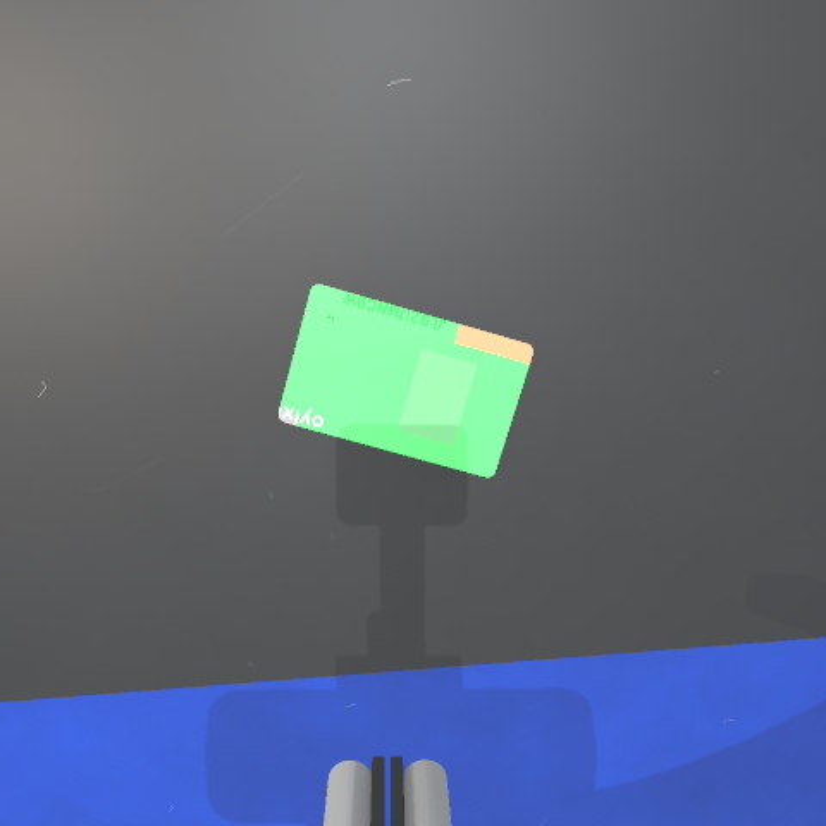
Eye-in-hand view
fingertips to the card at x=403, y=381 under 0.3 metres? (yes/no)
yes
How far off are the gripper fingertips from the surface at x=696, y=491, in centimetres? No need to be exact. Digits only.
23
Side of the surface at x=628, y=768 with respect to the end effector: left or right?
right
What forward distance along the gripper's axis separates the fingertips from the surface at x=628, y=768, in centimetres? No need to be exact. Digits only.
19
